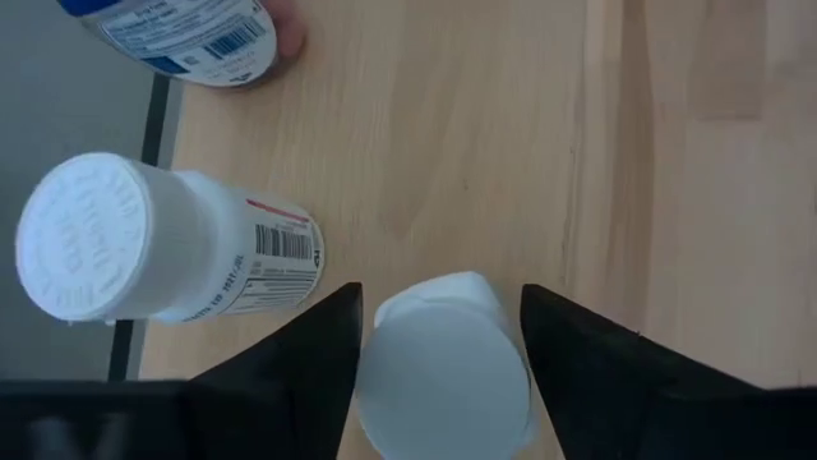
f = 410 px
(1) Sideways direction to move the gripper away from the white-capped white medicine bottle seen at (155, 243)?
Solution: right
(2) Take the blue-capped bottle seen at (206, 40) as the reference point: in the frame, is the white-capped white medicine bottle seen at (155, 243) up or down from it?
Solution: down
(3) To end up at the white-capped white medicine bottle seen at (155, 243), does the blue-capped bottle seen at (206, 40) have to move farther from the camera or closer to it?
Solution: closer
(4) Say right or left: where are the gripper jaws relative to the blue-capped bottle seen at (206, 40) in the photo?
Solution: right
